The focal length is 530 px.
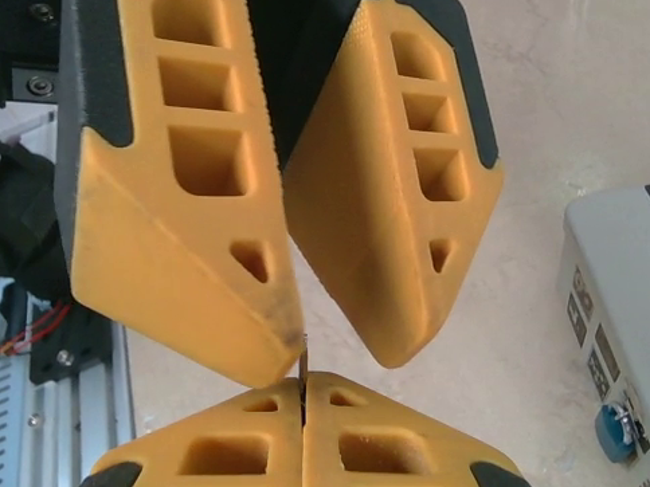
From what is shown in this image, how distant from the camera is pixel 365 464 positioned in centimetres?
7.6

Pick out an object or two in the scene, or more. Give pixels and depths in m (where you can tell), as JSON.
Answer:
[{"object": "key", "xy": [301, 364]}, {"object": "padlock", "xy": [611, 428], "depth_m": 0.296}]

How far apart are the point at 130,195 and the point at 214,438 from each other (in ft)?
0.115

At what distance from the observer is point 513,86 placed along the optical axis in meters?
0.520

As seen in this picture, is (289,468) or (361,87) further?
(361,87)

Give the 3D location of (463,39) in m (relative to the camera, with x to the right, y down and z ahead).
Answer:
(0.028, -0.042, 0.106)

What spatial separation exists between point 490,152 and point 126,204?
0.068 meters

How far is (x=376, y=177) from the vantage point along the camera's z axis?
94 millimetres

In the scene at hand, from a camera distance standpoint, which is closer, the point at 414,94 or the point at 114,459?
the point at 114,459

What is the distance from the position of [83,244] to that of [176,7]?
1.50 inches

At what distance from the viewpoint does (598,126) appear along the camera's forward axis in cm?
46.6

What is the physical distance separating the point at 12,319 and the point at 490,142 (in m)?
0.505

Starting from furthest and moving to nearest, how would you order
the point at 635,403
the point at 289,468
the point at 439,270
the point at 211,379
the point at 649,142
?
the point at 649,142, the point at 211,379, the point at 635,403, the point at 439,270, the point at 289,468

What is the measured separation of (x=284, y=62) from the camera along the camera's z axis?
126mm

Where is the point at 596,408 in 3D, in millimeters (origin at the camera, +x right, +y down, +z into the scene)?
(166, 100, 335)

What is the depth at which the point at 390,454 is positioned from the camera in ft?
0.249

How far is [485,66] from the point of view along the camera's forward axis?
0.548 m

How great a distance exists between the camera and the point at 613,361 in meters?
0.301
